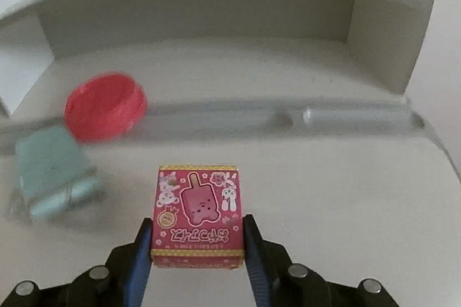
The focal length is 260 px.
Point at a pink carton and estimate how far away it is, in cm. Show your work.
Pixel: (198, 215)
Endpoints: (153, 216), (242, 217)
Span in the image = sqrt((242 - 153)**2 + (217 - 216)**2) = 89 px
True span ~ 4.0 cm
Distance from the camera = focal length * true span / span in the image = 260 * 4.0 / 89 = 11.7 cm
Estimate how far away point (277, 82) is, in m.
0.208
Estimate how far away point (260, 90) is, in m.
0.203
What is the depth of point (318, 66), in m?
0.224
